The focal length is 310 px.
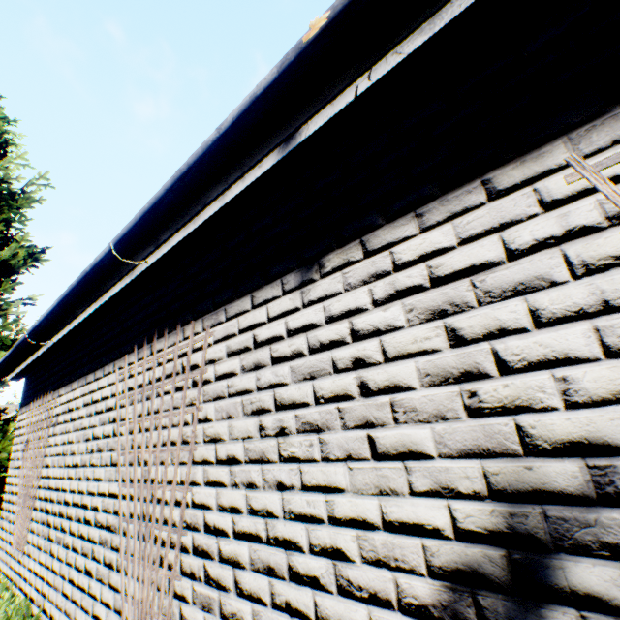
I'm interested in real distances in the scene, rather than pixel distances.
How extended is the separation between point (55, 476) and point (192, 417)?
287cm

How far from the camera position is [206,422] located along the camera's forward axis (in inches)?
75.2

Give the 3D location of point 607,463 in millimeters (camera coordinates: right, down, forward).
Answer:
(767, 395, 798)

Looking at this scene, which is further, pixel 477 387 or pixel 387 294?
pixel 387 294

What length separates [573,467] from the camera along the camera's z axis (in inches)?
33.0

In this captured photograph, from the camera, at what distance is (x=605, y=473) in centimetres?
80

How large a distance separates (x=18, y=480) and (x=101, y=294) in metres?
3.86

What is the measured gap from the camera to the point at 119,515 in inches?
94.5

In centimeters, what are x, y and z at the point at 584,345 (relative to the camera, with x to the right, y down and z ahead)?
(77, 10, 87)

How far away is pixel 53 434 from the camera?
12.7 feet

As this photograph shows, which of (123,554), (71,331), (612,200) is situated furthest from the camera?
(71,331)

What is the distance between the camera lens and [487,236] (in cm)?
108

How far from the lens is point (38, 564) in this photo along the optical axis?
11.0 feet

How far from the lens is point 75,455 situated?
10.7ft

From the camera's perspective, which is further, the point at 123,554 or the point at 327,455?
the point at 123,554

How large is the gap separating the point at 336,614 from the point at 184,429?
1.33 m

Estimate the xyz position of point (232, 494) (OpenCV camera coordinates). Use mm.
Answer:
(-410, 982, 1649)

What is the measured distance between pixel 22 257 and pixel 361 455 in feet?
40.8

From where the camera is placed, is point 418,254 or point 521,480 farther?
point 418,254

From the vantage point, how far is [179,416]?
83.4 inches

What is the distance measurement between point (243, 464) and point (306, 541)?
49 centimetres

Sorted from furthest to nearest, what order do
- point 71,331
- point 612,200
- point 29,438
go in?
point 29,438, point 71,331, point 612,200

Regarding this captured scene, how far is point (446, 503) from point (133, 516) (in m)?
2.32
